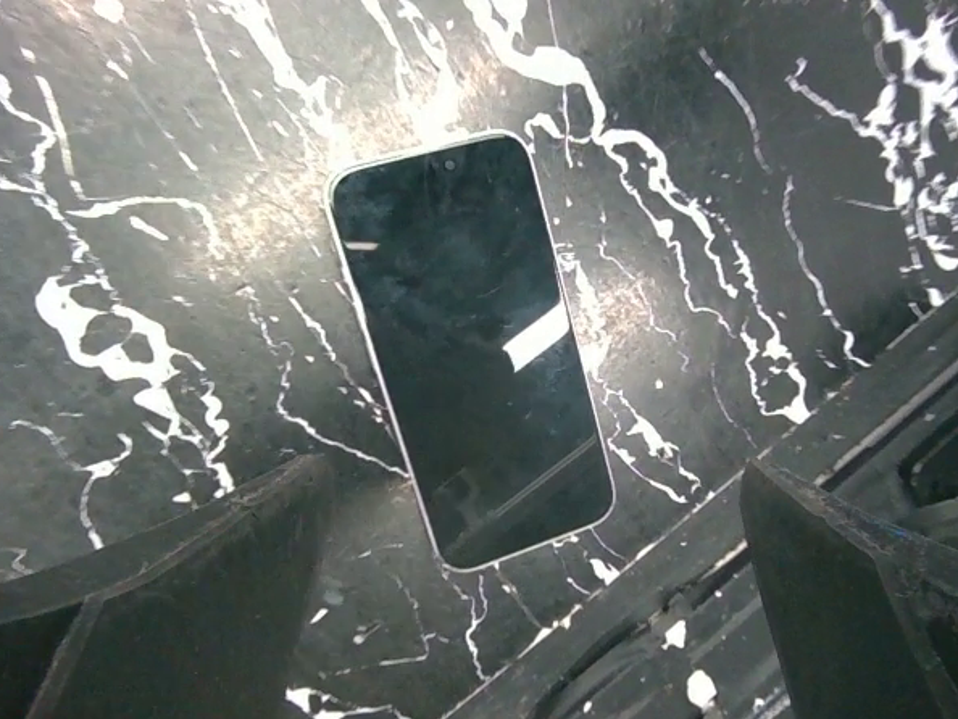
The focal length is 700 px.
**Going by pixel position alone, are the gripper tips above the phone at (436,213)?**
no

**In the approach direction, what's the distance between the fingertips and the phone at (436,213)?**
approx. 0.112 meters

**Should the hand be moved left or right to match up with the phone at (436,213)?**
left

